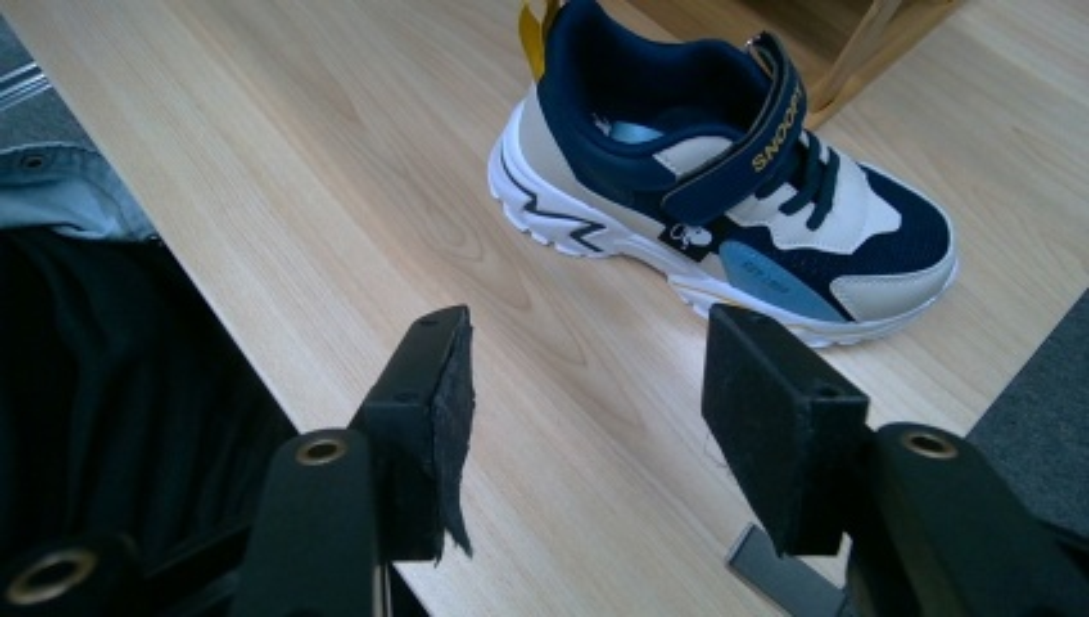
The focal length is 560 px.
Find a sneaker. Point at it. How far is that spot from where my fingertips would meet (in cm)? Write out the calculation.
Where the fingertips would meet: pixel (587, 351), depth ≈ 11.2 cm
Sneaker: pixel (658, 165), depth ≈ 21.3 cm
Ahead = object depth − fingertip depth = 21.3 − 11.2 = 10.1 cm
Right of the fingertips ≈ 3.6 cm
Down from the fingertips ≈ -6.3 cm
Straight-line distance = √(ahead² + right² + down²) = √(10.1² + 3.6² + (-6.3)²) = 12.4 cm
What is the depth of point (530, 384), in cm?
26.0
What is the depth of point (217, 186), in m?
0.303
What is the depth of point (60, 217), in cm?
37.8
